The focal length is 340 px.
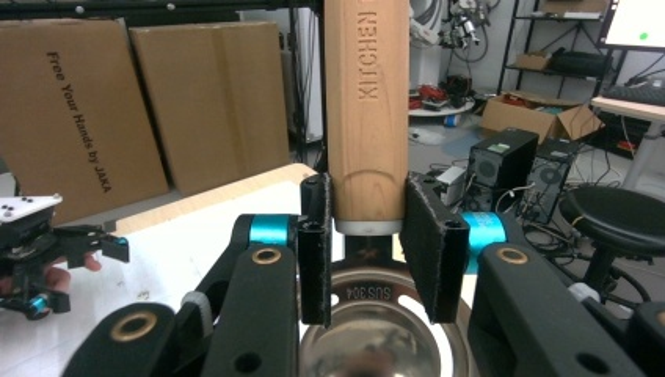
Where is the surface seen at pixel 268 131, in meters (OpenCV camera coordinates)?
(-0.404, -0.363, 2.187)

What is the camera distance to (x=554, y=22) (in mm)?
2517

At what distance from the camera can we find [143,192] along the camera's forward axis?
1.954 m

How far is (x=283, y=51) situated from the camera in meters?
2.200

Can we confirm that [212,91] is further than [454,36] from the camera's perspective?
No

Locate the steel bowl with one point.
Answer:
[377,330]

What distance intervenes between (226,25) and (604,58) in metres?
2.342

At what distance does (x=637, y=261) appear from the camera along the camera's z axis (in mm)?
1391

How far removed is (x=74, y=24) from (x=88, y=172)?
700mm

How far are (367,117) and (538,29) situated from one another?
319.8cm

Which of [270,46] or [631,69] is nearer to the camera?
[270,46]

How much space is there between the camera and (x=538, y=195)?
1557 mm

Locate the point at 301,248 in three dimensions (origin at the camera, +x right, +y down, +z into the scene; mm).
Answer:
(-7, 13, 74)

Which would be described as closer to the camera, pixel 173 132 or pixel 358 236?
pixel 358 236

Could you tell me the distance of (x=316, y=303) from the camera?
0.077 metres

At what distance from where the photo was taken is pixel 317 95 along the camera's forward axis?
1603mm

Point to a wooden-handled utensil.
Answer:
(366, 110)

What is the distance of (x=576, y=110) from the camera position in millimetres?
2130

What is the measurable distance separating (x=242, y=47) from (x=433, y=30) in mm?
1506
